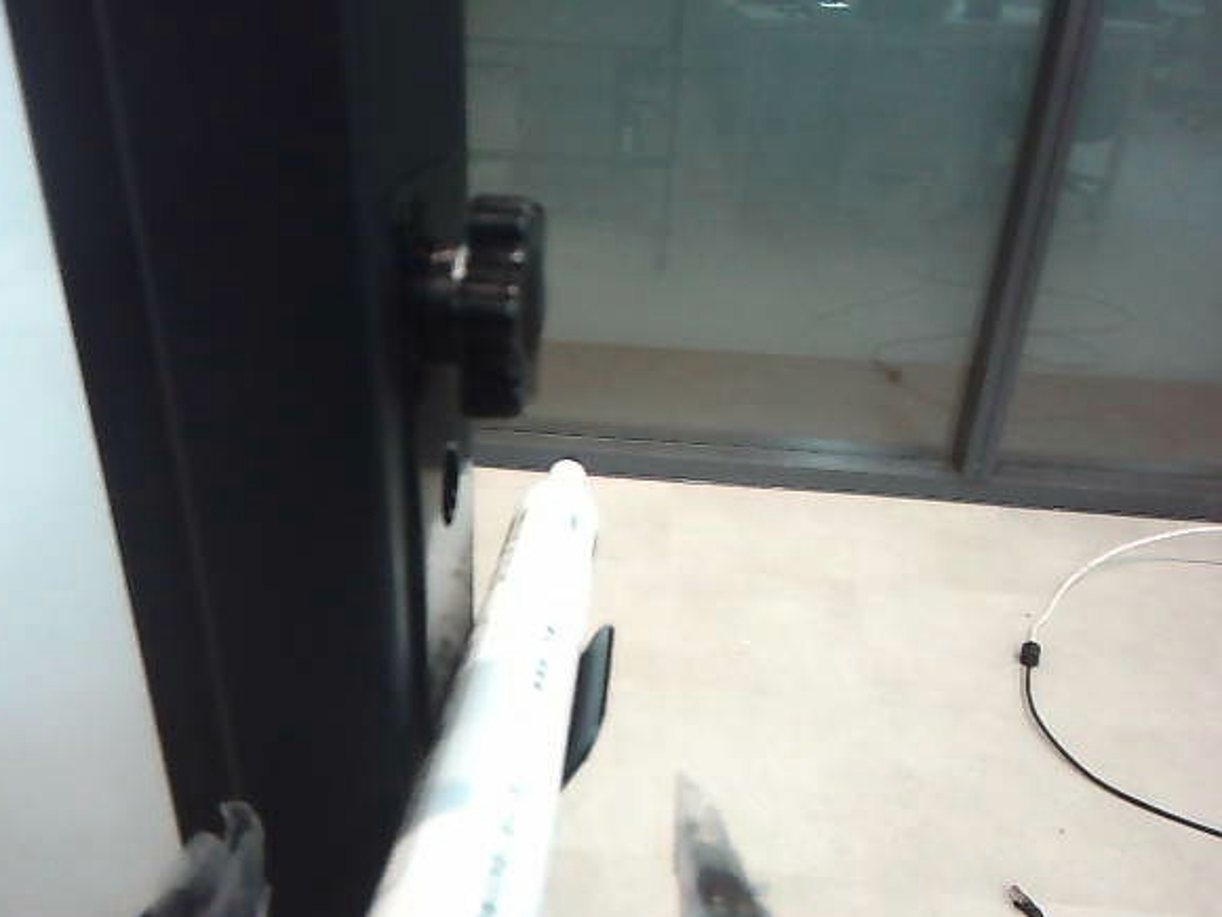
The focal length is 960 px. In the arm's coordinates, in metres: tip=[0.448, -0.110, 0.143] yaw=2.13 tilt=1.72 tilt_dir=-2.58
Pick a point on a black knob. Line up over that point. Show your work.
Black knob: at (483, 306)
Spot straight below the gripper: (470, 842)
Error right in the image ≈ 0.000 m
Error up in the image ≈ 0.013 m
Image right, in the arm's axes = (cos(yaw), sin(yaw)) = (cos(2.13), sin(2.13)) = (-0.531, 0.848)
Image up, in the arm's axes = (-sin(yaw), cos(yaw)) = (-0.848, -0.531)
Move = error right × image right + error up × image up = 0.000 × (-0.531, 0.848) + 0.013 × (-0.848, -0.531) = (-0.011, -0.007) m
New position = tip + move = (0.448, -0.110) + (-0.011, -0.007) = (0.437, -0.117) m
Length of the move = √((-0.011)² + (-0.007)²) = 0.013 m
Lined up before the move (within 0.02 m)? 0.013 < 0.02, so yes
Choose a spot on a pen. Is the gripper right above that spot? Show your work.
Pen: at (504, 747)
Spot straight below the gripper: (470, 842)
Error right in the image ≈ 0.003 m
Error up in the image ≈ 0.008 m
Image right, in the arm's axes = (cos(yaw), sin(yaw)) = (cos(2.13), sin(2.13)) = (-0.531, 0.848)
Image up, in the arm's axes = (-sin(yaw), cos(yaw)) = (-0.848, -0.531)
Move = error right × image right + error up × image up = 0.003 × (-0.531, 0.848) + 0.008 × (-0.848, -0.531) = (-0.008, -0.002) m
New position = tip + move = (0.448, -0.110) + (-0.008, -0.002) = (0.440, -0.112) m
Length of the move = √((-0.008)² + (-0.002)²) = 0.008 m
Lined up (within 0.02 m)? 0.008 < 0.02, so yes
